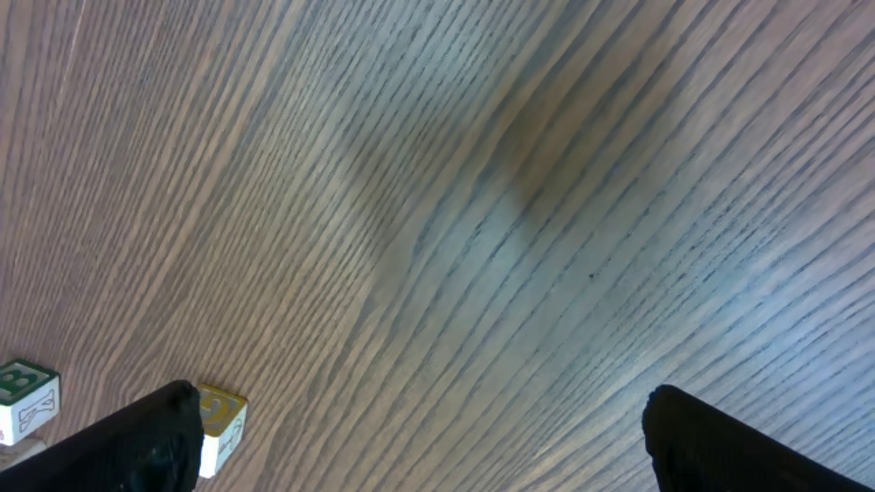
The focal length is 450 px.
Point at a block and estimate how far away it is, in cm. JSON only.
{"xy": [29, 381], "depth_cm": 25.8}
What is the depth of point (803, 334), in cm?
18.8
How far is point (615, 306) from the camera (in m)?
0.20
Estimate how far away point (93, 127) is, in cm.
20.7
